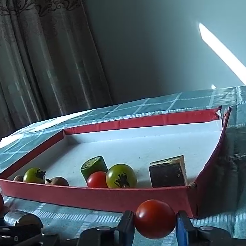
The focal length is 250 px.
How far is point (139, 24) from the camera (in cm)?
114.9
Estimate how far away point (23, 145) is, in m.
0.587
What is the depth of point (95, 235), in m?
0.086
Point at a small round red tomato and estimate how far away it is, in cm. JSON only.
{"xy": [155, 218], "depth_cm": 12.7}
